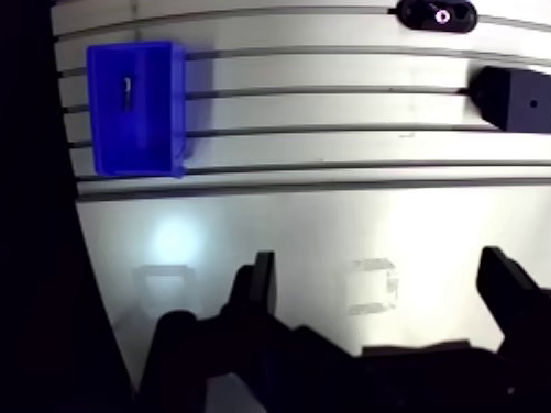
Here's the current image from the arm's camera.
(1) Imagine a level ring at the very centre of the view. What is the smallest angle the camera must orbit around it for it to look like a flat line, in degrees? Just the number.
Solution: 68
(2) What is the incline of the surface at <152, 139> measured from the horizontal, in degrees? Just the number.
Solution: 4
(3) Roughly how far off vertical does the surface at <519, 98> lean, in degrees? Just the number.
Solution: 88
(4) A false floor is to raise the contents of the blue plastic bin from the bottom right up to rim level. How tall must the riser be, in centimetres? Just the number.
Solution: 8
